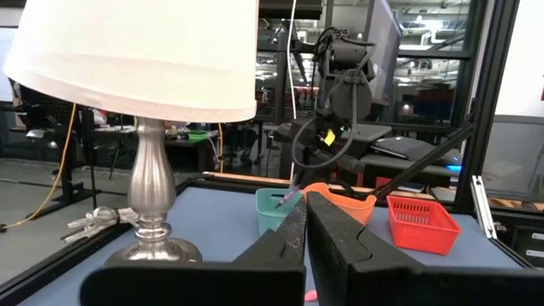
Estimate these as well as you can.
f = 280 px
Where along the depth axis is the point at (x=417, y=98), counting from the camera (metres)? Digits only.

3.509

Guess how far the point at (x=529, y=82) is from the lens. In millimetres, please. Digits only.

2410

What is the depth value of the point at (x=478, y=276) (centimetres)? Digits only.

3.4

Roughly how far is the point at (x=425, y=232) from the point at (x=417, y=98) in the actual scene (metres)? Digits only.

3.470

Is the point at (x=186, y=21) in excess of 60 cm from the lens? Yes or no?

no

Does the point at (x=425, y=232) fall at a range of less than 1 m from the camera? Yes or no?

yes

